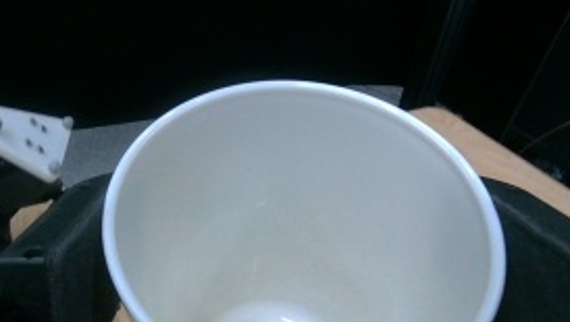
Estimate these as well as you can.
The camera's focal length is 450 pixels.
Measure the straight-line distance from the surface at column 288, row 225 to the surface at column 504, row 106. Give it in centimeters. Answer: The distance is about 142.7 cm.
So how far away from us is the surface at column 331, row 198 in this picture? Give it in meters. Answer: Close to 0.116 m.
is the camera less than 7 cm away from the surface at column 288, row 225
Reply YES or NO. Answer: NO
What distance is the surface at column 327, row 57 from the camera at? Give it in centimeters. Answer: Roughly 132.8 cm from the viewpoint.
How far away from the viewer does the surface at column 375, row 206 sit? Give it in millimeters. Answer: 108 mm or so.
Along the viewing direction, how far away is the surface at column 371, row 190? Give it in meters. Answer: Somewhere near 0.107 m.
